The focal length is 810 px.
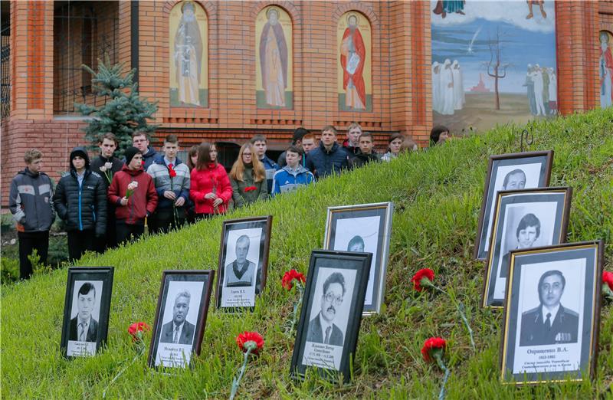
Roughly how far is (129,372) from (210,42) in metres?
14.8

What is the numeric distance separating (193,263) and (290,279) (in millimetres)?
1794

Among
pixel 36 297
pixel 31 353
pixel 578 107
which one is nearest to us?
pixel 31 353

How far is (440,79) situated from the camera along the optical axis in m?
20.6

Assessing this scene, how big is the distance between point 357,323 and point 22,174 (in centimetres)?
795

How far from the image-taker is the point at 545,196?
3.91m

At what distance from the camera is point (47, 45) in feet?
57.0

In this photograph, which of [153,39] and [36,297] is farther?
[153,39]

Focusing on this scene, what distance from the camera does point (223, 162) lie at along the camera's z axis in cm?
1841

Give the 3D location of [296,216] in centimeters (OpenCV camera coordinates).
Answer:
(-8, 13, 648)

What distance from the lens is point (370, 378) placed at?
3568mm

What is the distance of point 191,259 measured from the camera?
20.9 ft

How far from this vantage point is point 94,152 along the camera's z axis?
49.1 ft

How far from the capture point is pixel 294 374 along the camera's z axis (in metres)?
3.68

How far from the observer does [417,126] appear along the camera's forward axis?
19906mm

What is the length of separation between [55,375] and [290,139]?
14.4 metres

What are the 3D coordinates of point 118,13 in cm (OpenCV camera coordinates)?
(-428, -425, 1839)

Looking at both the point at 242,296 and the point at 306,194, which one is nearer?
the point at 242,296

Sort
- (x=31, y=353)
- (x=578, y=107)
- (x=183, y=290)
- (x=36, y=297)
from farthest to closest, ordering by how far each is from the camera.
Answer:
(x=578, y=107) → (x=36, y=297) → (x=31, y=353) → (x=183, y=290)

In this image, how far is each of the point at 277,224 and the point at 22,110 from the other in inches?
489

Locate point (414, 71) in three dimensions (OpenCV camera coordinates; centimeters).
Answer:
(268, -317, 1997)

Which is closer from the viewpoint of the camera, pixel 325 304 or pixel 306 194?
pixel 325 304

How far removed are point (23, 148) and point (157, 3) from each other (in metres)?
4.31
